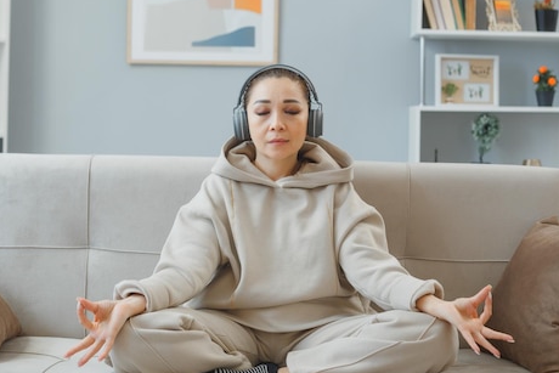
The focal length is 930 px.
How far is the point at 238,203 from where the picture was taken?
2.29 meters

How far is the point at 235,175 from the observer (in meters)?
2.30

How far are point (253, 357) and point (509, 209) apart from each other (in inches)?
32.2

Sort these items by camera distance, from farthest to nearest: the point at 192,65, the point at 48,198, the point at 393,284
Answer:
the point at 192,65, the point at 48,198, the point at 393,284

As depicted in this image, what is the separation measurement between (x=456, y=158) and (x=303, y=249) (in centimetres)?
218

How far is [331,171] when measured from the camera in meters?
2.31

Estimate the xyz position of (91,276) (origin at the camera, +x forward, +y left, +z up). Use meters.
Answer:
(2.46, 0.50, -0.24)

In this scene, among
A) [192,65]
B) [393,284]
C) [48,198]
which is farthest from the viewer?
[192,65]

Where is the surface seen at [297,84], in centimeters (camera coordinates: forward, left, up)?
(234, -4, 26)

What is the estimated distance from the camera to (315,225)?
7.43 ft

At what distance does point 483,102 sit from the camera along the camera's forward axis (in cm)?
416

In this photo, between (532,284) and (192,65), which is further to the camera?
(192,65)

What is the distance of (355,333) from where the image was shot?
2061 millimetres

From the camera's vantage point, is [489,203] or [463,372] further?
[489,203]

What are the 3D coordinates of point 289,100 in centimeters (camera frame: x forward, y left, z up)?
(231, -3, 21)

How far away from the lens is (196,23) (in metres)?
4.24

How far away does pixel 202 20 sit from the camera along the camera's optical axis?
13.9ft

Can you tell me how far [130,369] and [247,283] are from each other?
37cm

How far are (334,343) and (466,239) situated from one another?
617mm

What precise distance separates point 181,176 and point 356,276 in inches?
22.7

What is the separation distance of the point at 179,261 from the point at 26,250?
0.54 metres

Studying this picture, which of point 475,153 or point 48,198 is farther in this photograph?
point 475,153

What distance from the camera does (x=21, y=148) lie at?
4.30 m
